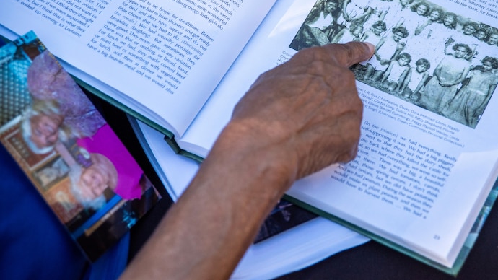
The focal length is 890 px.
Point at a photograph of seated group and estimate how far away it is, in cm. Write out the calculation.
Pixel: (411, 43)
Edges: (317, 0), (495, 84)
Apparent size = sqrt((495 - 317)^2 + (84 - 0)^2) = 197 px
Real size ≈ 14.5 cm
Depth = focal length * real size / apparent size = 890 * 14.5 / 197 = 65.5 cm
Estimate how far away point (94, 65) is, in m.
0.622
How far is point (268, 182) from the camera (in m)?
0.554
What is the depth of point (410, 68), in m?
0.643
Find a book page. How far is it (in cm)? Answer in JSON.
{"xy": [403, 121], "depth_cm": 62.6}
